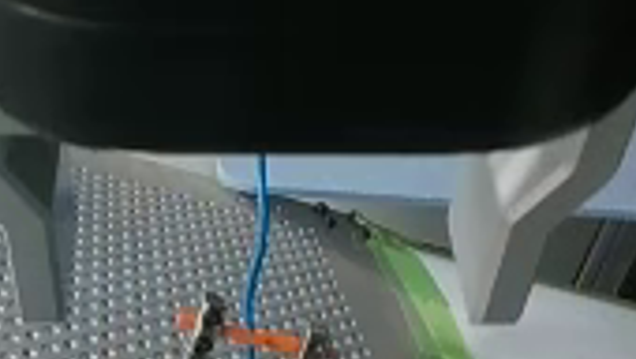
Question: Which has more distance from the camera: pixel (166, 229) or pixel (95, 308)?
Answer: It would be pixel (166, 229).

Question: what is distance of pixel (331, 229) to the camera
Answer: Looks like 35.0 inches.

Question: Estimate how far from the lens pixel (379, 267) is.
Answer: 33.3 inches.

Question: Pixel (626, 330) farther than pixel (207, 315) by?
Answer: It's 26.8 inches farther away.

